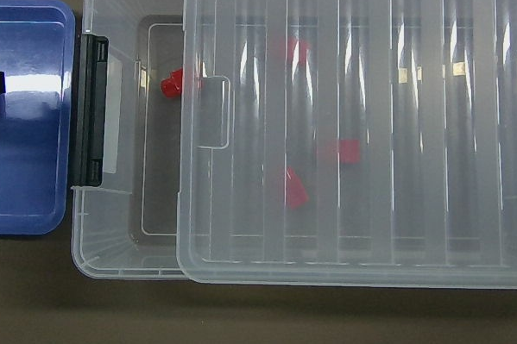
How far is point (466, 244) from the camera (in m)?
0.662
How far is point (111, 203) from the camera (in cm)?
84.5
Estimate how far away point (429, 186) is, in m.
0.668
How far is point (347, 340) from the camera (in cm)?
82.4
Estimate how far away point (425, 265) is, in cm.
66.1
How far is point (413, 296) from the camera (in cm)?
83.2
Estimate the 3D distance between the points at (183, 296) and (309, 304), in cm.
17.8
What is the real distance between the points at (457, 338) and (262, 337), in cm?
27.1
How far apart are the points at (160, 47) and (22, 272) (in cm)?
37.5
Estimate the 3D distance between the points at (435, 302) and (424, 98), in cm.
32.4
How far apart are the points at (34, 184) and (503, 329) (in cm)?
68.9
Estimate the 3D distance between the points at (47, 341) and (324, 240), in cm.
43.2
